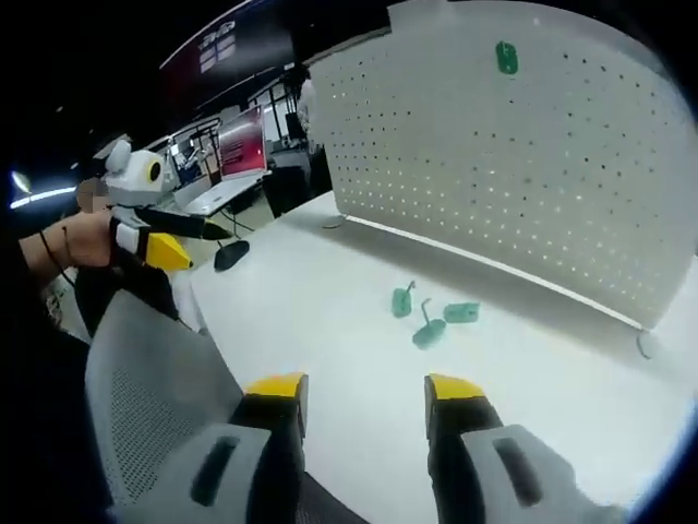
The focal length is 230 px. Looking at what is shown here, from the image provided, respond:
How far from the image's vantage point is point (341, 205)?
0.526m

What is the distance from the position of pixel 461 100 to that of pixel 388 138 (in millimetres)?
143

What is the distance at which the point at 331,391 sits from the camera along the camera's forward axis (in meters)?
0.223

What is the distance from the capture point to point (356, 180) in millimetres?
447

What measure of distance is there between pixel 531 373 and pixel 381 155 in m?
0.396

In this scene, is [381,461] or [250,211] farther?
[250,211]

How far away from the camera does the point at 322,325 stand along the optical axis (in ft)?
0.981

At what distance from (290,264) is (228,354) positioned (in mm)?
207

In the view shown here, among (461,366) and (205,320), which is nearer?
(461,366)

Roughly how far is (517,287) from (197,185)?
15.924 ft

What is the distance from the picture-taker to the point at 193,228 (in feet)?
0.795

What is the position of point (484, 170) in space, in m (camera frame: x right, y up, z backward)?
(0.167, 0.134, -0.265)

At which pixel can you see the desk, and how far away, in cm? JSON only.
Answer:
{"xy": [524, 382], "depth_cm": 18.5}

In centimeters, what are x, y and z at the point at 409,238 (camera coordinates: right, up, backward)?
(8.8, 5.7, -43.2)

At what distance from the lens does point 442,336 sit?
0.846 ft

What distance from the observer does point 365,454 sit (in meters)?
0.163

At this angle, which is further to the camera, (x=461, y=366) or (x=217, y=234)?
(x=217, y=234)

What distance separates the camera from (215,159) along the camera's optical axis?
349.8 centimetres
